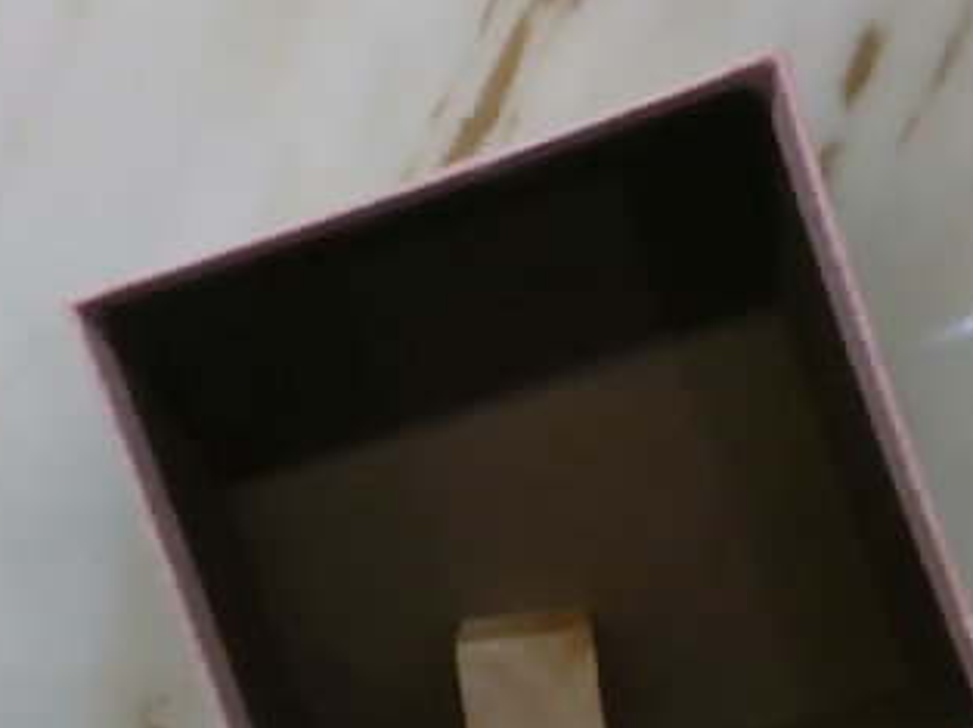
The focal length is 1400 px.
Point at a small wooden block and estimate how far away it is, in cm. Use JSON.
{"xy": [531, 686], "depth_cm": 30.6}
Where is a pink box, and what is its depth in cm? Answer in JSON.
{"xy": [509, 398], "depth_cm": 33.5}
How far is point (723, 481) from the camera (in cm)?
33.5
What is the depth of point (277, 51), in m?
0.335
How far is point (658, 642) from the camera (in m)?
0.336
